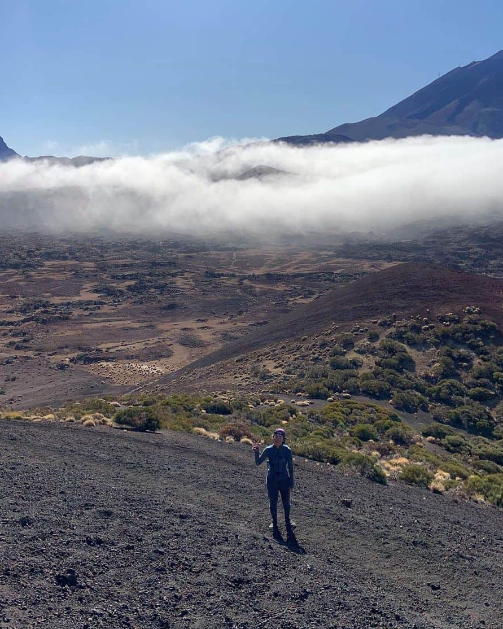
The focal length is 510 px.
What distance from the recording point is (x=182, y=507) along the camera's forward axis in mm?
7338

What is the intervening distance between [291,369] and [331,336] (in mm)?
4155

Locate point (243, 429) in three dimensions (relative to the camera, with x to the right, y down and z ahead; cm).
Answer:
(-20, 290, 1278)

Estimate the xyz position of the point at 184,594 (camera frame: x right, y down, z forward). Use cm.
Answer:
(-67, 280, 502)

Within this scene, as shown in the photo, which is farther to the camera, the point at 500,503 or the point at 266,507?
the point at 500,503

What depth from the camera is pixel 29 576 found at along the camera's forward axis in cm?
497

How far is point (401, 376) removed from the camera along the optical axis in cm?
2039

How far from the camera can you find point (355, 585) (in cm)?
562

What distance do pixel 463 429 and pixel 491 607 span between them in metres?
11.9

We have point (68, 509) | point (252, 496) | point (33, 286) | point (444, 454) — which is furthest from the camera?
point (33, 286)

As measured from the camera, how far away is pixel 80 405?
53.2ft

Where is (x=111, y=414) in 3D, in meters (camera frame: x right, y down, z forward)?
(-3.88, 2.79, 14.26)

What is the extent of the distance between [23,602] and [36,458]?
188 inches

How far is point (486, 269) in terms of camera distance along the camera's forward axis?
259 feet

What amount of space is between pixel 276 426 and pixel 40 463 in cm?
713

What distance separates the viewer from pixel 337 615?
497 centimetres

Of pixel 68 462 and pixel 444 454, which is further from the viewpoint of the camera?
pixel 444 454

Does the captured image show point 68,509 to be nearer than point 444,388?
Yes

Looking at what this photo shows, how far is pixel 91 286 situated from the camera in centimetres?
6899

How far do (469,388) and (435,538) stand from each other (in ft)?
43.4

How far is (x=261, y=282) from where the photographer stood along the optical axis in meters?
74.1

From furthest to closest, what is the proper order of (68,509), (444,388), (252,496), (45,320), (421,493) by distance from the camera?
(45,320)
(444,388)
(421,493)
(252,496)
(68,509)

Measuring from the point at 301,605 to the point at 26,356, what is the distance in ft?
118
